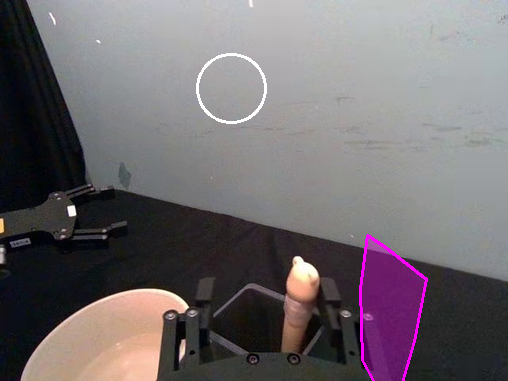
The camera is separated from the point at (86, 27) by 711 mm.
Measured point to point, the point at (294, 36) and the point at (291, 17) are 23 mm apart.
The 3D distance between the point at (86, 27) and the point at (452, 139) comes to 776 mm.
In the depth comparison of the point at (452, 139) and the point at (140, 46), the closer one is the point at (452, 139).
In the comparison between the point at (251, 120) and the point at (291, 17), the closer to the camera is the point at (291, 17).
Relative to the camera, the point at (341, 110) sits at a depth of 423 mm.
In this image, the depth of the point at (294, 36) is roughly 426 mm.
